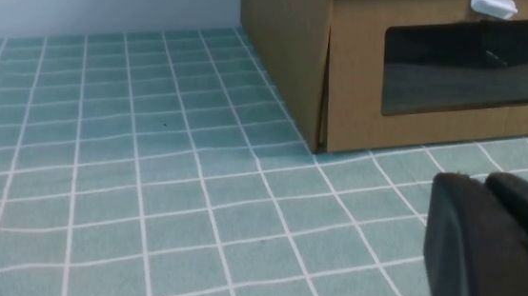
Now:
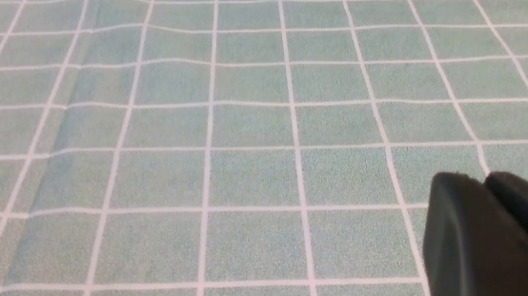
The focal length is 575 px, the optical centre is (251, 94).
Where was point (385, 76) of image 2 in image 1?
[242, 257]
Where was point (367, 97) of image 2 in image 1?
[225, 283]
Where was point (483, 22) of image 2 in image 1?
[328, 190]
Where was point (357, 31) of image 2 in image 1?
[215, 211]
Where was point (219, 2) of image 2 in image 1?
[76, 193]
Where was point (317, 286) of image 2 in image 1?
out of view
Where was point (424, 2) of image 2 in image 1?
[275, 174]
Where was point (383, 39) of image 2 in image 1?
[239, 217]
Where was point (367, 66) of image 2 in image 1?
[225, 247]
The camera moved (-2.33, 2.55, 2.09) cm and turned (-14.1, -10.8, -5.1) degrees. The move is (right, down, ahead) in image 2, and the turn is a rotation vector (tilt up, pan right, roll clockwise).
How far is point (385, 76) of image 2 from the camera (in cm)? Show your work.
Same point in image 1: (242, 257)
Lens distortion: small
With the camera's turn undone = (242, 257) rotated by (14.1, 10.8, 5.1) degrees = (342, 116)
Shift in x = 342 − 385 = -43 px
Pixels from centre = 342 − 251 = 91 px
Depth = (focal length × move right − pixels from centre × move ahead) ÷ shift = (575 × (-2.33) − 91 × 2.09) ÷ (-43) = (-1339.75 − 190.19) ÷ (-43) = -1529.94 ÷ (-43) = 35.6 cm
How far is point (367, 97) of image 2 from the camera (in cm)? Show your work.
Same point in image 1: (225, 283)
Lens distortion: small
With the camera's turn undone = (225, 283) rotated by (14.1, 10.8, 5.1) degrees = (323, 138)
Shift in x = 323 − 367 = -44 px
Pixels from centre = 323 − 251 = 72 px
Depth = (focal length × move right − pixels from centre × move ahead) ÷ shift = (575 × (-2.33) − 72 × 2.09) ÷ (-44) = (-1339.75 − 150.48) ÷ (-44) = -1490.23 ÷ (-44) = 33.9 cm
